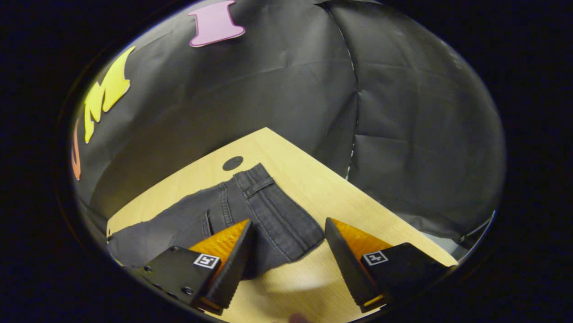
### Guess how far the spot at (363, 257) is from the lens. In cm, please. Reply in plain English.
The depth is 6.3 centimeters.

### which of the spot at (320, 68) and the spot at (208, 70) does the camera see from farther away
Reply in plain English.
I'd go with the spot at (320, 68).

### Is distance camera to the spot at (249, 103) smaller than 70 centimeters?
Yes

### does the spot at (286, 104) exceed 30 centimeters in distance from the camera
Yes

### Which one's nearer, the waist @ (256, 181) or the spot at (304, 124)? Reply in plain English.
The waist @ (256, 181) is closest.

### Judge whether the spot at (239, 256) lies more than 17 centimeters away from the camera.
No

